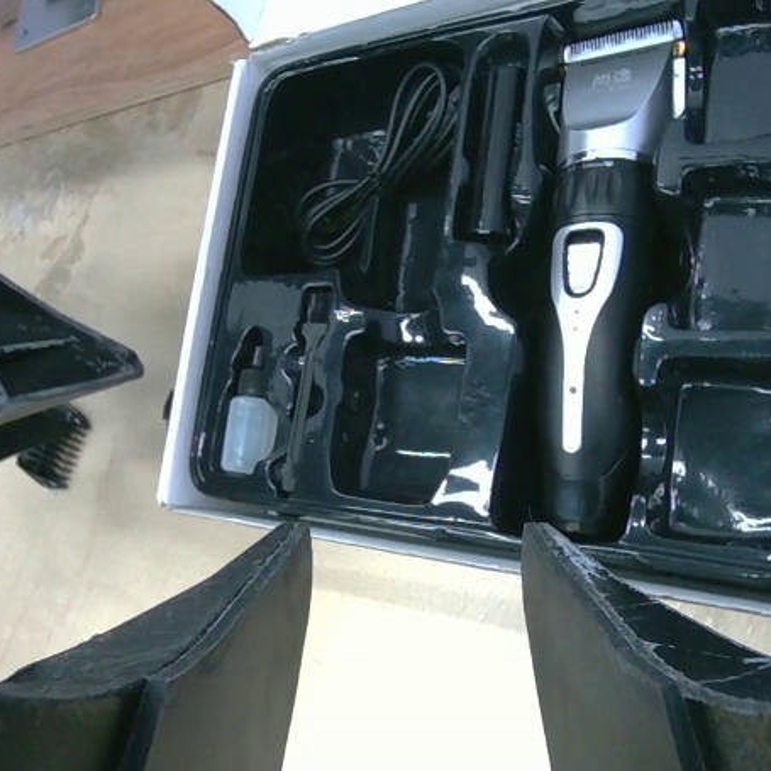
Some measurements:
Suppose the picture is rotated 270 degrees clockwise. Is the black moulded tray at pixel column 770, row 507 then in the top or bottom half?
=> Top.
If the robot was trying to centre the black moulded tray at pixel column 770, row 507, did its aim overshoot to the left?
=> Yes.
